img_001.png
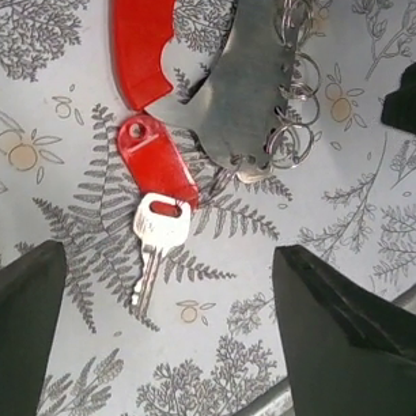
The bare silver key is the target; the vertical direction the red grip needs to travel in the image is down.
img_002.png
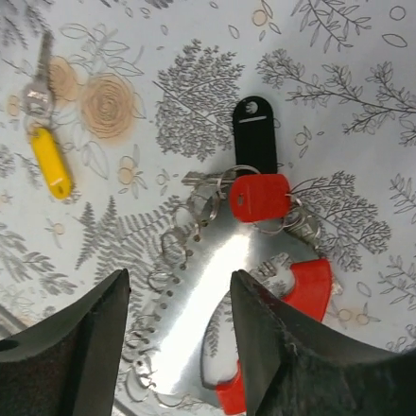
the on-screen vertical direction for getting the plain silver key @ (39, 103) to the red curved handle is down
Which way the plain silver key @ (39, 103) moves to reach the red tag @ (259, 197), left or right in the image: right.
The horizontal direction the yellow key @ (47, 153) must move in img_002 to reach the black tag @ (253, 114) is right.
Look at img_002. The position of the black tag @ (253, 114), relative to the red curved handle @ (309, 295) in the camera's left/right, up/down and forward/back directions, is 1.2 inches to the left, 3.8 inches up and 0.1 inches back.
